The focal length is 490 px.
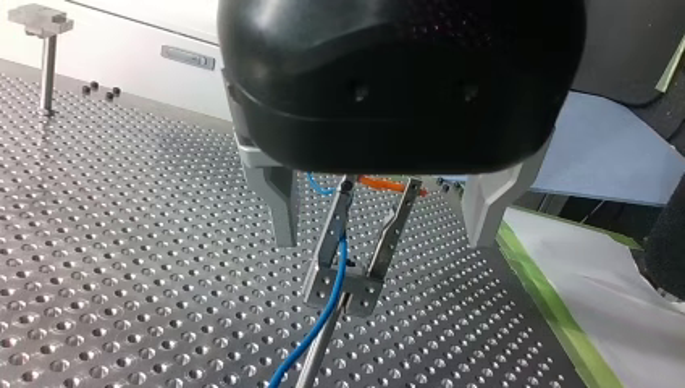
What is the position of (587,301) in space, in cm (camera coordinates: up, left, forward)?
(-10.5, -27.2, 56.0)

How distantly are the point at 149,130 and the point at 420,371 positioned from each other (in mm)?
444

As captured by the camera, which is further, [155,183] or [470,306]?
[155,183]

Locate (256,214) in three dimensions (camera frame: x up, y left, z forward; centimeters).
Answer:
(-0.5, 9.2, 49.1)

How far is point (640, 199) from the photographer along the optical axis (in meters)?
0.845

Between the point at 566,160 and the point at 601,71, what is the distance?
45.1cm

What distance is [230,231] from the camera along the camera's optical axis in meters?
0.443

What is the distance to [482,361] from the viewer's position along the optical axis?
38.5 centimetres

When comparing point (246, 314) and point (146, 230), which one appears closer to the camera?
point (246, 314)

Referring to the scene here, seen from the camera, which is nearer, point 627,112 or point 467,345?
point 467,345

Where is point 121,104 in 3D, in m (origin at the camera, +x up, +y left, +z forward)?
(0.140, 0.302, 0.659)

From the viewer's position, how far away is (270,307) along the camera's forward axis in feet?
1.191

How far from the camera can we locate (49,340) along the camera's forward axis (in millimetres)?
276

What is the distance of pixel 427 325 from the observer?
0.408 m

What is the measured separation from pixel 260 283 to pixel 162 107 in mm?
417

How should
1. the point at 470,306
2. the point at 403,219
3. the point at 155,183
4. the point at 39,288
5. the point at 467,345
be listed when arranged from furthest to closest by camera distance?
the point at 155,183 → the point at 470,306 → the point at 467,345 → the point at 39,288 → the point at 403,219

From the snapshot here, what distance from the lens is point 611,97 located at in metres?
1.215

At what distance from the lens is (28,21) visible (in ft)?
1.526

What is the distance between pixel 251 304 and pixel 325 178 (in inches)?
11.99

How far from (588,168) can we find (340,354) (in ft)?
2.431

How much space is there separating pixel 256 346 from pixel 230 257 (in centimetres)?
10.2

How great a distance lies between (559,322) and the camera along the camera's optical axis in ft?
1.588

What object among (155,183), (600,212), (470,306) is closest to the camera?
(470,306)
